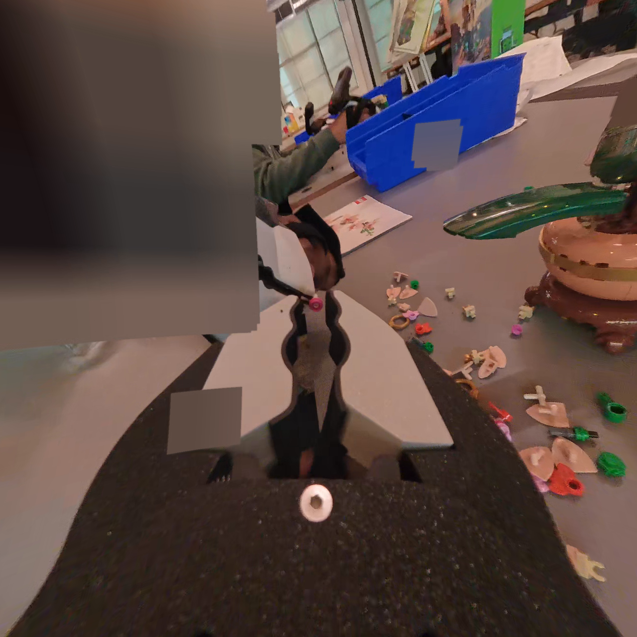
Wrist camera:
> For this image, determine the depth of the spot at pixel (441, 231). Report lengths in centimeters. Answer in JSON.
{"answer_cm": 35.3}
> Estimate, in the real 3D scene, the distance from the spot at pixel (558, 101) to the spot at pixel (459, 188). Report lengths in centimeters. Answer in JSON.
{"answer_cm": 31.2}
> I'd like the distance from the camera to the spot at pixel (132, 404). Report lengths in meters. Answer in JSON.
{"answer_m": 0.173}
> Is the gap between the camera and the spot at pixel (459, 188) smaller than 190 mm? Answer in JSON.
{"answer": false}
